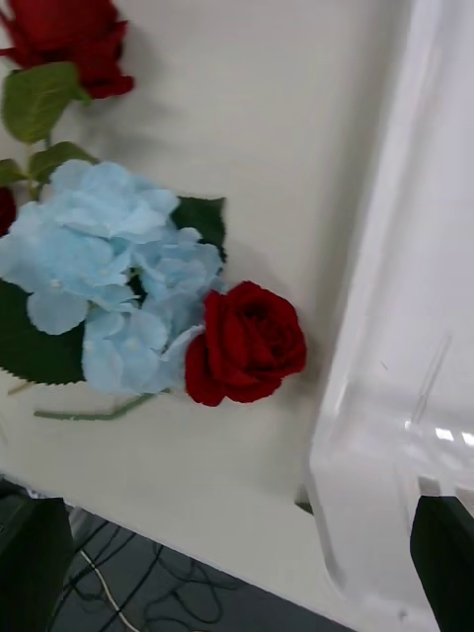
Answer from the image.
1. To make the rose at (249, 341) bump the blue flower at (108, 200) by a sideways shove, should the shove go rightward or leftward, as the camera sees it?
Leftward.
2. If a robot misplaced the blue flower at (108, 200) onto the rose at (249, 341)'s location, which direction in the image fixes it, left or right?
Left.
